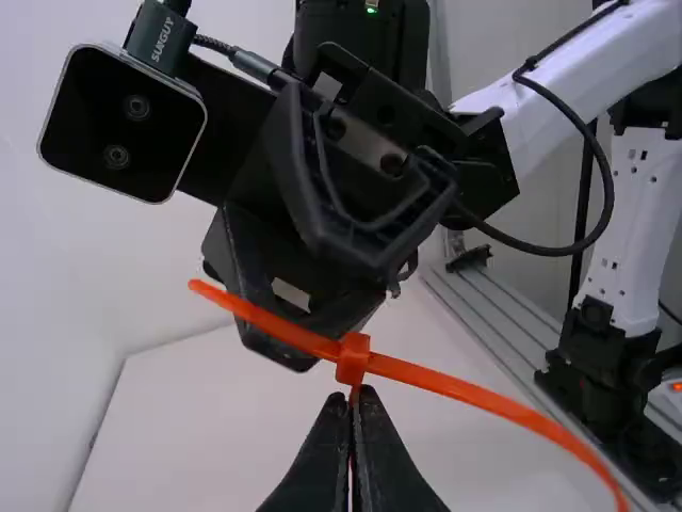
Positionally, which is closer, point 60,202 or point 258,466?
point 258,466

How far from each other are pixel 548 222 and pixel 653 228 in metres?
0.710

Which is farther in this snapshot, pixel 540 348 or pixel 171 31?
pixel 540 348

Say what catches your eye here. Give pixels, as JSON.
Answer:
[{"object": "cable tie", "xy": [354, 358]}]

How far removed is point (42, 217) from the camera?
0.765m

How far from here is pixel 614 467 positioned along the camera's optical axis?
0.456m

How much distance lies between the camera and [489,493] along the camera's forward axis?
486mm

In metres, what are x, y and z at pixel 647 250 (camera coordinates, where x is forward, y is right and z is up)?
(0.380, 0.274, 0.009)

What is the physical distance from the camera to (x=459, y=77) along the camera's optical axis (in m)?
0.832

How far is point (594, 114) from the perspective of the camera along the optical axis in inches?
11.58

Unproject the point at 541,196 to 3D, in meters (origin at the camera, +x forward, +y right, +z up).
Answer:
(1.007, 0.466, 0.154)

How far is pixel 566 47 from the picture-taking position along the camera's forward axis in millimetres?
287

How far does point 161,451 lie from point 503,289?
0.657 meters

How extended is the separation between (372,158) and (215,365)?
778 millimetres

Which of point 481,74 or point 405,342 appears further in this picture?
point 481,74

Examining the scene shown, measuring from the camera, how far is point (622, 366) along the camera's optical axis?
1.371 feet

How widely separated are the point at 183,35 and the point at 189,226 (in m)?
0.761

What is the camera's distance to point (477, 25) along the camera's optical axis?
80.0cm
